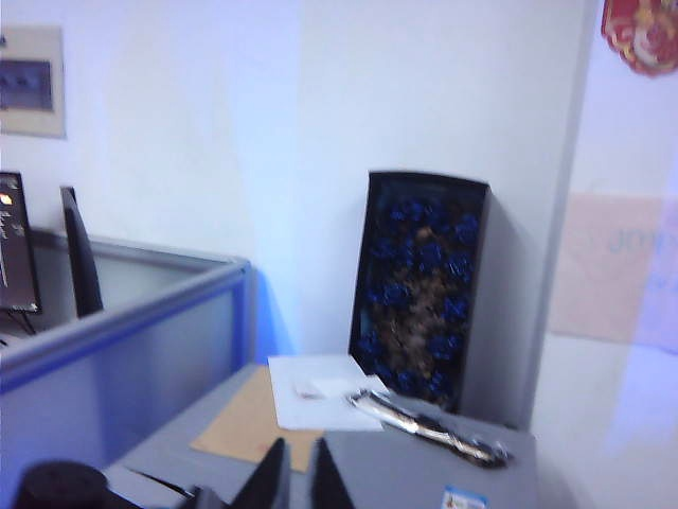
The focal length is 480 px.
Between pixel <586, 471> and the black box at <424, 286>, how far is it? Around 385 millimetres, point to point.
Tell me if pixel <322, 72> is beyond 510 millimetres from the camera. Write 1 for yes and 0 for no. 1
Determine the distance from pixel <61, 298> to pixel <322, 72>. Just about 911 millimetres.
